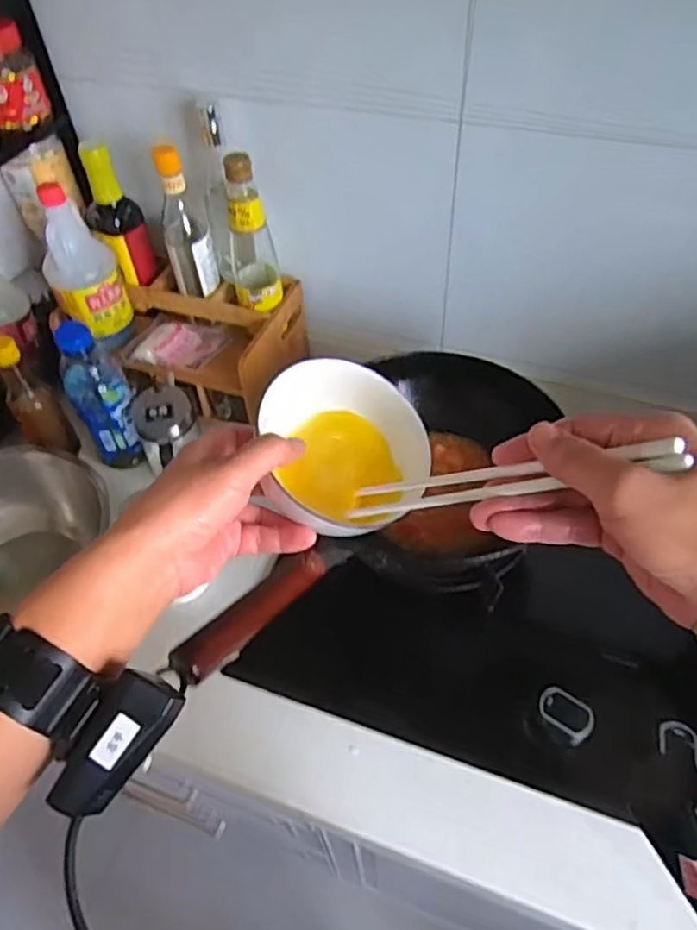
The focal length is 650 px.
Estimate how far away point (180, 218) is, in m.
0.795
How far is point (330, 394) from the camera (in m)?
0.416
